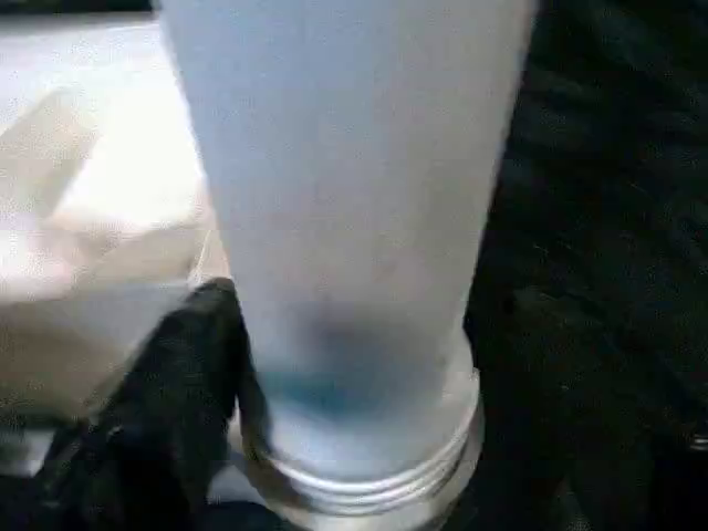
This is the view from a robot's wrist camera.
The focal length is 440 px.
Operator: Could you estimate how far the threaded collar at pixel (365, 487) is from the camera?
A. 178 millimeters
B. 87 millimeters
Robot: B
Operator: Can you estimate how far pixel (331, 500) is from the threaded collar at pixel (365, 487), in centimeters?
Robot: 0.7 centimeters
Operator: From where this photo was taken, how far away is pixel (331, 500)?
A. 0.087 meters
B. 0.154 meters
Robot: A
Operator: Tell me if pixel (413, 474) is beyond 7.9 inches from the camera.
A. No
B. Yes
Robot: A
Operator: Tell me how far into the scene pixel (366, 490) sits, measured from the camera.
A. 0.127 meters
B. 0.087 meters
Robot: B
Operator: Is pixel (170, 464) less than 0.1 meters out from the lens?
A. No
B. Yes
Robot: B
